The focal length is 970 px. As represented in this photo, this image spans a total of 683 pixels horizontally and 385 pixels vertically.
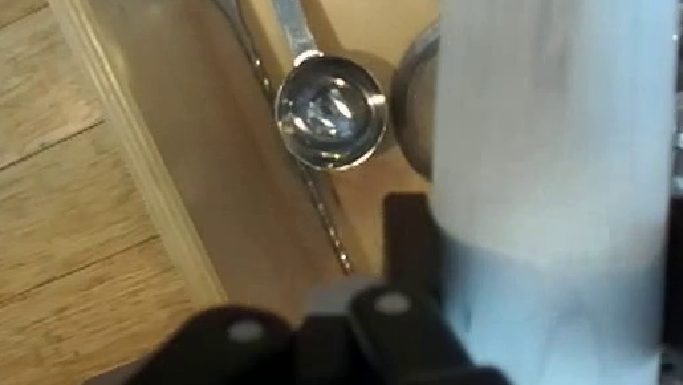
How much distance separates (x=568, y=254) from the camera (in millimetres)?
151

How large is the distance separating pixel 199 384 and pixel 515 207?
0.207ft

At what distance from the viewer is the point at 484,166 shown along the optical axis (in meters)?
0.153

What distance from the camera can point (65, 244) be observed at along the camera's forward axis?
3.773ft

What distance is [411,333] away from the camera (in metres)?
0.120

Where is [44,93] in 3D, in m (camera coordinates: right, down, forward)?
(-0.338, -0.113, 1.112)

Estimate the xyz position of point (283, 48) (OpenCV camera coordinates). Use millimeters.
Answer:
(-23, -56, 377)

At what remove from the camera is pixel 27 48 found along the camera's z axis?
3.618ft

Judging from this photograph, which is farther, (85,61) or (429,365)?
(85,61)

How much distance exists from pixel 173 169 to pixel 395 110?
0.325ft

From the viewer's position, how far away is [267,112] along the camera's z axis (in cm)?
38.5

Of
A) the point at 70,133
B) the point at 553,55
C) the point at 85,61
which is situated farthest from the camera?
the point at 70,133

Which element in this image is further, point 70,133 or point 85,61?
point 70,133

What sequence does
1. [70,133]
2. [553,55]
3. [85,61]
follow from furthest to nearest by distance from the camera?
[70,133]
[85,61]
[553,55]

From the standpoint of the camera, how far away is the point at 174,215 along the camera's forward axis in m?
0.309

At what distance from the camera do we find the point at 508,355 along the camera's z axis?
0.154 m

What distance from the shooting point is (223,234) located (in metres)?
0.326

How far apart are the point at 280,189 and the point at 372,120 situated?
0.165 ft

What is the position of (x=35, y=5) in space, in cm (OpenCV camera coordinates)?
(-34.3, -20.9, 109.0)

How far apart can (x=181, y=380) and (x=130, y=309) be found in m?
1.074

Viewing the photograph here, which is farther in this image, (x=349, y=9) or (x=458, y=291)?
(x=349, y=9)

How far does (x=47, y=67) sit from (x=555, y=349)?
1.033 metres

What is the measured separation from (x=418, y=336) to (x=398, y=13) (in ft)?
0.853
